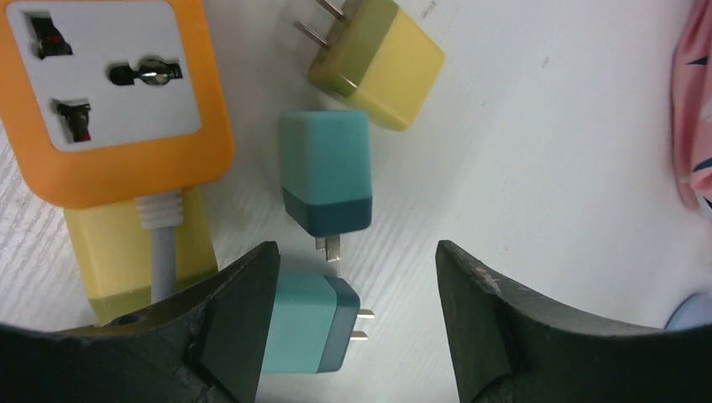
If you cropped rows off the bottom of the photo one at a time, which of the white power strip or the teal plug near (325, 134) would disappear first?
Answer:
The teal plug.
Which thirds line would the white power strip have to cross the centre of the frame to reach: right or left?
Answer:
Right.
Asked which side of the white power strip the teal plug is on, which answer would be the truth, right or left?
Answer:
Right.
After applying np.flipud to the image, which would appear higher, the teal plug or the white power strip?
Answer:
The teal plug.
